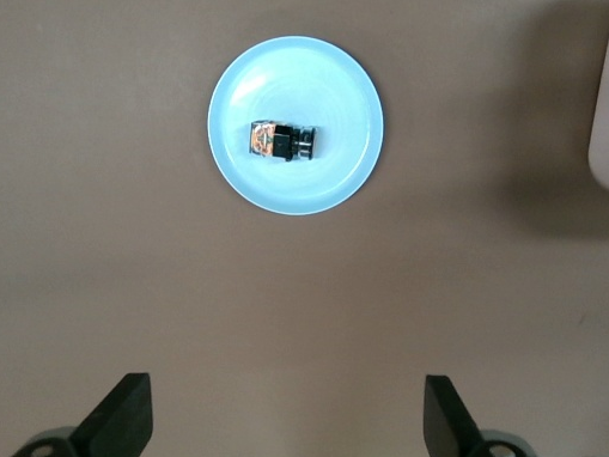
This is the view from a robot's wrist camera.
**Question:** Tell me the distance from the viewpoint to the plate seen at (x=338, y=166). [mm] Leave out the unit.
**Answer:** 510

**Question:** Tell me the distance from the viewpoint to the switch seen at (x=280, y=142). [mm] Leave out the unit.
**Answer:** 479

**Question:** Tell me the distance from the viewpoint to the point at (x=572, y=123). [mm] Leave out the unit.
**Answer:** 488

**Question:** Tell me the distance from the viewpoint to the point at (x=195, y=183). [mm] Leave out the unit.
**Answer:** 531

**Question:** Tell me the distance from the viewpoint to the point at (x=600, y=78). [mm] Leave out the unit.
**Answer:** 473

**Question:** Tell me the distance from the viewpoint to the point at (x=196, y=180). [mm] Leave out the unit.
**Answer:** 530

